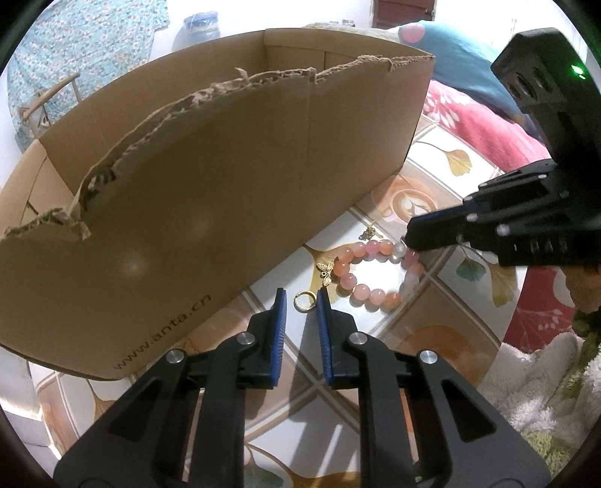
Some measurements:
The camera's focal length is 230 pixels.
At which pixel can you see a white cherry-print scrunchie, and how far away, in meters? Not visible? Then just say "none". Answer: none
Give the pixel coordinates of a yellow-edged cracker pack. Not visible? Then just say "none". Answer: none
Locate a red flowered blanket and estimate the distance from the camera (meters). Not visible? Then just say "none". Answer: (485, 124), 0.237 m
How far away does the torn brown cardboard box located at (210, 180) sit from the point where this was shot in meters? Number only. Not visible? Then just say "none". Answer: 0.064
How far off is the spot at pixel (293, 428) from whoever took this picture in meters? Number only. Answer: 0.088
